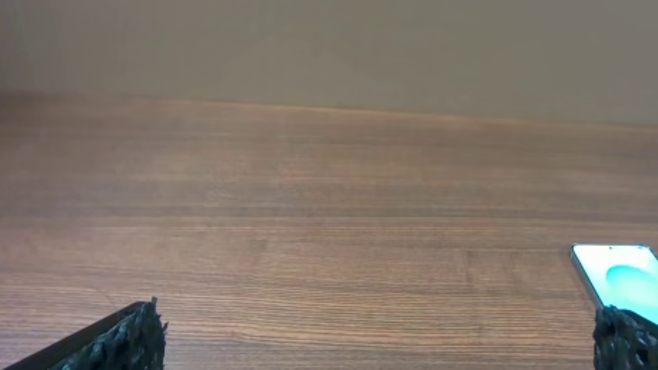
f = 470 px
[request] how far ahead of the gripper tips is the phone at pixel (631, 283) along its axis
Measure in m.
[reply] Around 0.21 meters
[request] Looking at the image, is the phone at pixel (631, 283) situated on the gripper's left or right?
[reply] Right
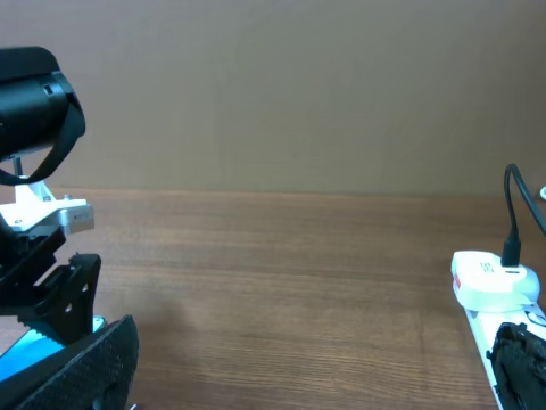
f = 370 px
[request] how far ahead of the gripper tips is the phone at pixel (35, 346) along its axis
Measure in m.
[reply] Around 0.17 meters
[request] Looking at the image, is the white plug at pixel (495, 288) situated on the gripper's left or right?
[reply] Right
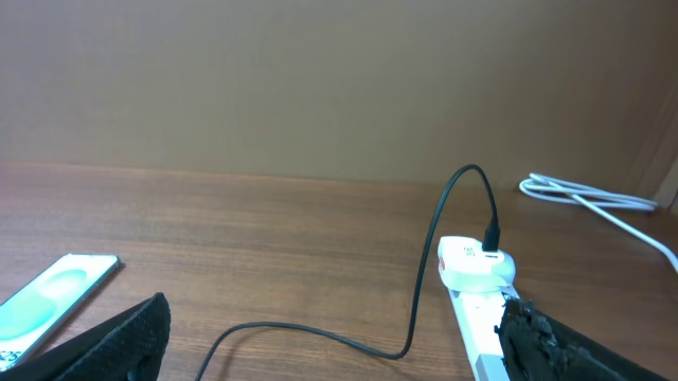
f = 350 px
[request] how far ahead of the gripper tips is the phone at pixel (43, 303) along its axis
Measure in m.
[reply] Around 0.18 meters
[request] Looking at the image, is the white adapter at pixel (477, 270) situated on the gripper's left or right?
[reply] Right
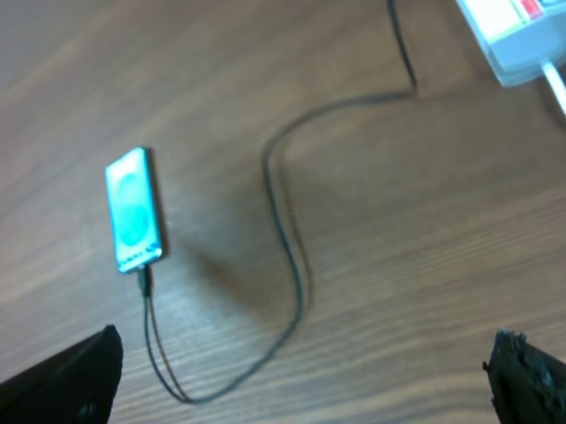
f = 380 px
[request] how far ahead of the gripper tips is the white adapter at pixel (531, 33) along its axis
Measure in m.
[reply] Around 0.25 meters
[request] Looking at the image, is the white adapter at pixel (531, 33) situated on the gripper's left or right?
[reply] Right
